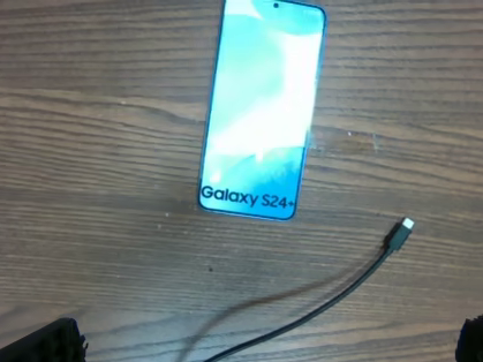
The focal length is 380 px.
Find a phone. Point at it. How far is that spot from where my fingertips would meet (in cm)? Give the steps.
Where the fingertips would meet: pixel (260, 340), depth ≈ 9.5 cm
Phone: pixel (263, 110), depth ≈ 27.4 cm
Ahead = object depth - fingertip depth = 27.4 - 9.5 = 17.9 cm
Right of the fingertips ≈ 0.1 cm
Down from the fingertips ≈ -10.5 cm
Distance = √(ahead² + right² + down²) = √(17.9² + 0.1² + (-10.5)²) = 20.8 cm
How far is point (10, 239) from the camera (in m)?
0.279
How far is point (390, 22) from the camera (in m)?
0.281
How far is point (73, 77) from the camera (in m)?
0.268
